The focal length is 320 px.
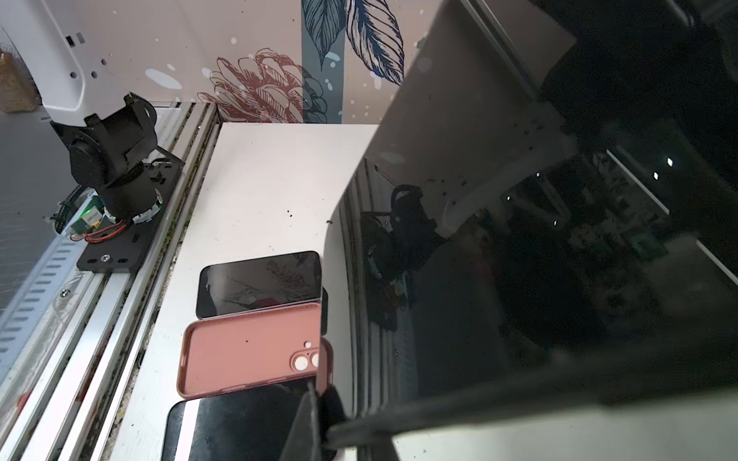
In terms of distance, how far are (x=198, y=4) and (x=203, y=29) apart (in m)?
0.037

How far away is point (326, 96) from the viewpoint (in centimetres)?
67.6

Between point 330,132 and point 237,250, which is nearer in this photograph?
point 237,250

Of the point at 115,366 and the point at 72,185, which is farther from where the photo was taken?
the point at 72,185

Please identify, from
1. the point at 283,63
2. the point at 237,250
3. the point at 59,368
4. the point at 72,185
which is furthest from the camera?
the point at 283,63

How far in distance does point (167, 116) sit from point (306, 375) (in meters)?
0.557

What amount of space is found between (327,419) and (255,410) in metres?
0.245

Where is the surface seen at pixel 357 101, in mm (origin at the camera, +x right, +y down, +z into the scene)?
(-28, -265, 692)

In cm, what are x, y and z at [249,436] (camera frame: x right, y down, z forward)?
(-10.7, 17.0, 27.1)

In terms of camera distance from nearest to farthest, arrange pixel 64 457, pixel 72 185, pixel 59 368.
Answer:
pixel 64 457, pixel 59 368, pixel 72 185

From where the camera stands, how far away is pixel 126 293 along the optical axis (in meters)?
0.347

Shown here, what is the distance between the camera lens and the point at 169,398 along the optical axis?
283mm

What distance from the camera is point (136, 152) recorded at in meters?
0.357

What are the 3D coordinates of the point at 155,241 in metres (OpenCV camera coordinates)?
(-0.282, 0.014, 0.393)

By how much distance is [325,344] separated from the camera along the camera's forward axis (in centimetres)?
10.1

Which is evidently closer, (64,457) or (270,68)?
(64,457)

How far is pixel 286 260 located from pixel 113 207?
231 millimetres

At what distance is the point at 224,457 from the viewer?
0.258 m

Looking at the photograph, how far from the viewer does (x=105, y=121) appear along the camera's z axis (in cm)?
31.2

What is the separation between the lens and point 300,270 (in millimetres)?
387

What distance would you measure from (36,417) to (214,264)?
201 millimetres

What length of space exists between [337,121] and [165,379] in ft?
1.892

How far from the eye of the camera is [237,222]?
1.428 ft
